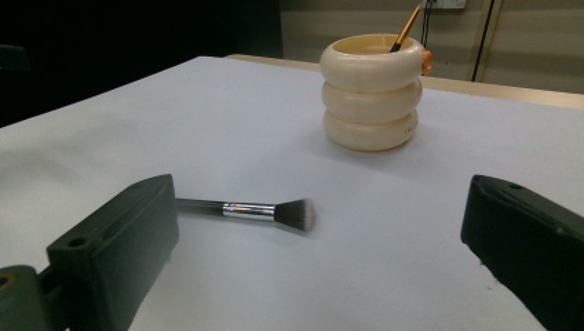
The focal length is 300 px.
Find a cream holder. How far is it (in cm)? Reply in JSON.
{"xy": [372, 86], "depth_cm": 26.8}
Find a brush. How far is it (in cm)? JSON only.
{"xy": [292, 214], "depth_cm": 23.3}
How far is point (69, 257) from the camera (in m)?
0.055
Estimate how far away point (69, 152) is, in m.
0.388
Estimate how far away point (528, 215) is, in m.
0.066
